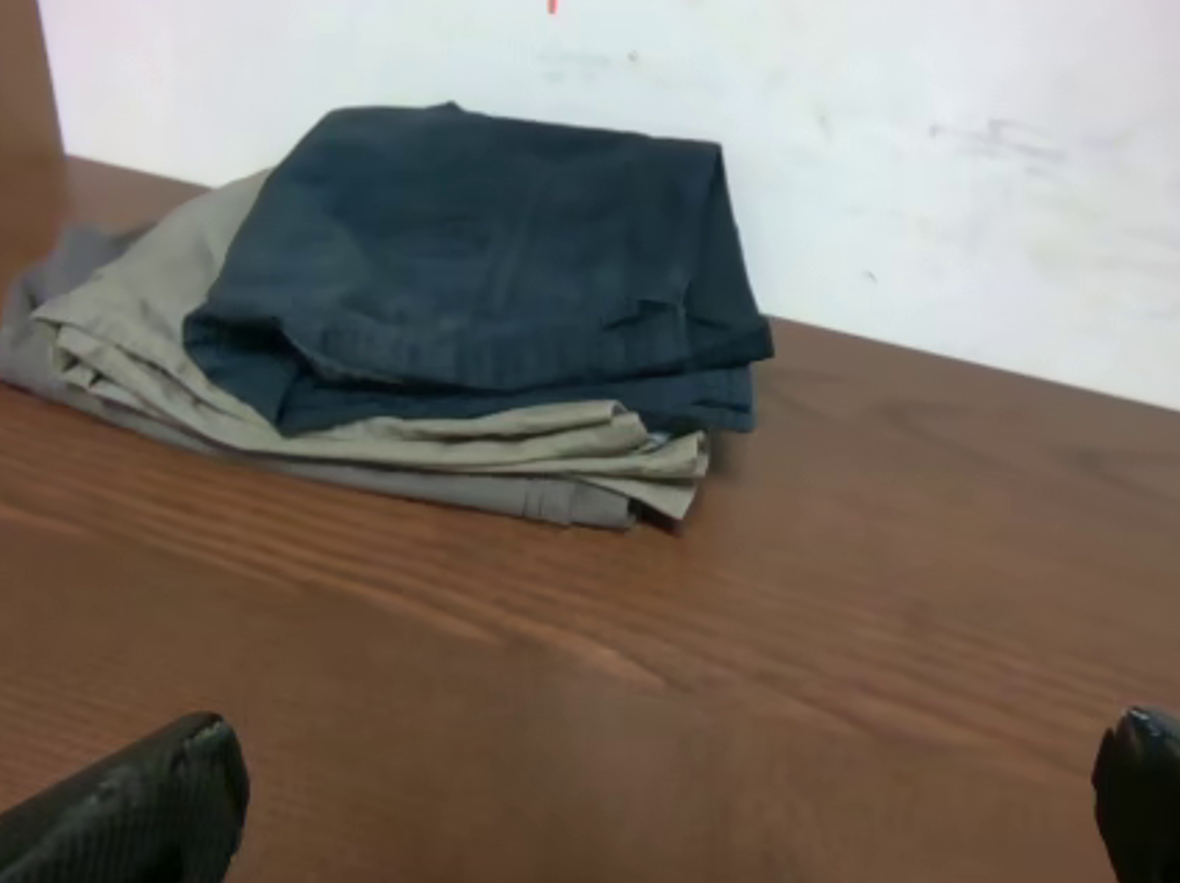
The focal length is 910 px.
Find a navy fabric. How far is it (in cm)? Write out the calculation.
Location: (487, 262)
Edge pixels: (220, 270), (742, 267)
Apparent span = sqrt((742 - 220)^2 + (270 - 267)^2) = 522 px
Real span: about 24.5 cm
Distance = focal length * real span / apparent span = 910 * 24.5 / 522 = 42.7 cm
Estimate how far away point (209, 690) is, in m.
0.287
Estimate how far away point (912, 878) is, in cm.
27.2
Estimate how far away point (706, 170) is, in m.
0.489
